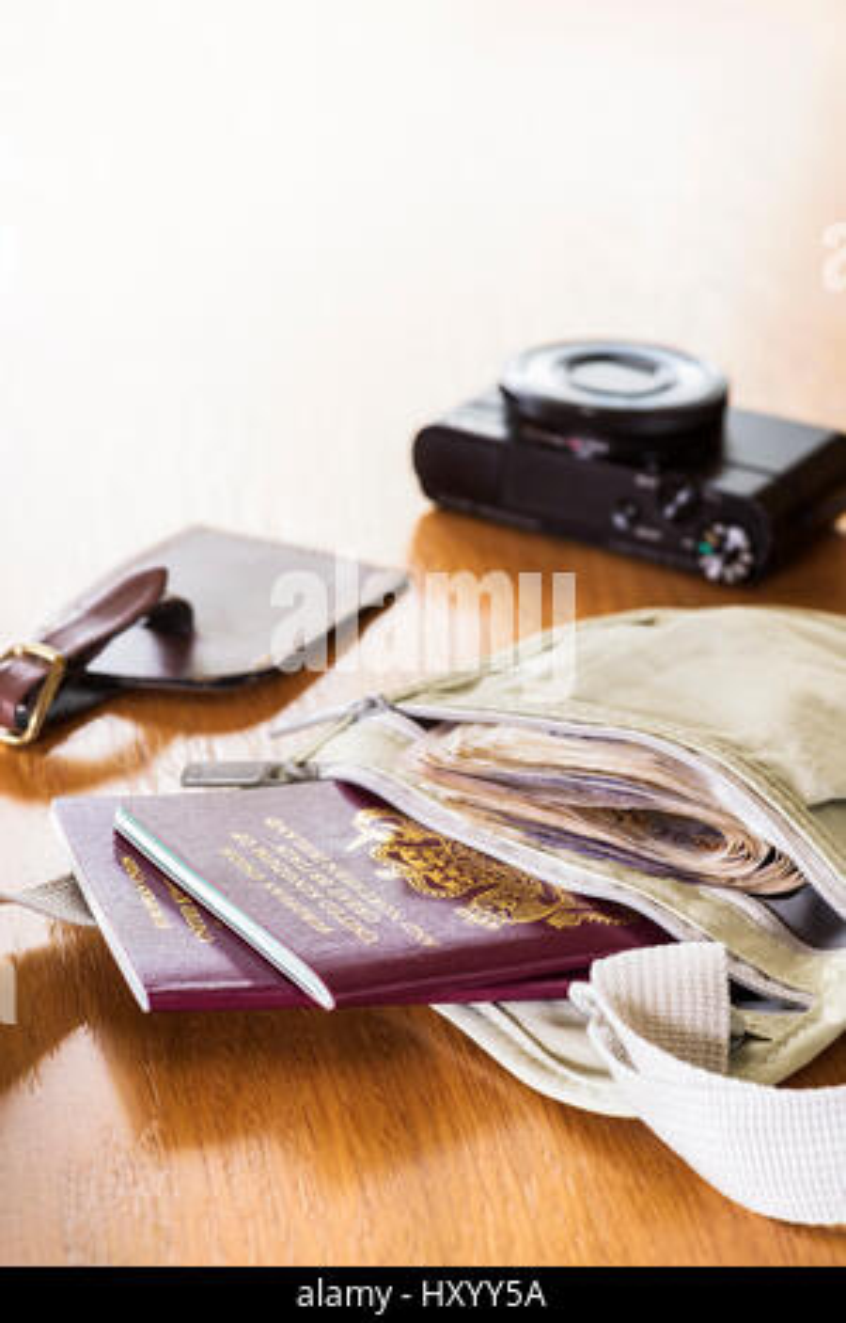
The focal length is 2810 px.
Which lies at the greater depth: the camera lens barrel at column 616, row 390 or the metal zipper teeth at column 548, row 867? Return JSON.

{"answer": "camera lens barrel"}

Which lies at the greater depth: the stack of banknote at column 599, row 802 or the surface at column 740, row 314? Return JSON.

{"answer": "surface at column 740, row 314"}

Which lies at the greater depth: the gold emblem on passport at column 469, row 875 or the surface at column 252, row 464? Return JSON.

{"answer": "surface at column 252, row 464"}

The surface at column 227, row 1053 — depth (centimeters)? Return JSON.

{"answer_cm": 47.2}

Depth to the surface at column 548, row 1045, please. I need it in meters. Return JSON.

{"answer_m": 0.468}

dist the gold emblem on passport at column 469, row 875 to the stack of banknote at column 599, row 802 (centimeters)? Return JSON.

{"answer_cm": 2.8}

